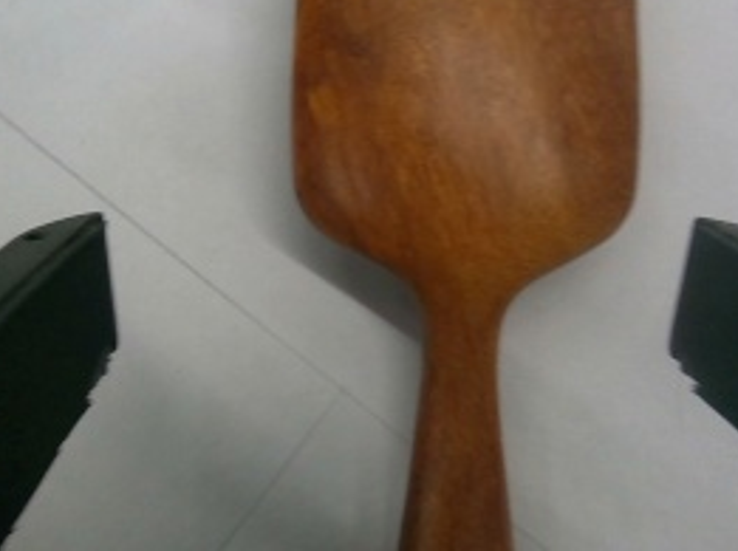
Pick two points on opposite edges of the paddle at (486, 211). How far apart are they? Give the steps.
Physical span ≈ 7.3 cm
Opposite edges: (306, 211), (626, 211)
Span in the image = 626 - 306 = 320 px
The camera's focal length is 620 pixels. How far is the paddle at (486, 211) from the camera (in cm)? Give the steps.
Distance = focal length * physical span / span in the image = 620 * 7.3 / 320 = 14.1 cm
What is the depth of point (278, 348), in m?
0.168
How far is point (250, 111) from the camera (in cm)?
18.6
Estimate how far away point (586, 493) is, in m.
0.155
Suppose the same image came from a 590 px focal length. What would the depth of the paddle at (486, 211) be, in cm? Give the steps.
Distance = focal length * physical span / span in the image = 590 * 7.3 / 320 = 13.5 cm
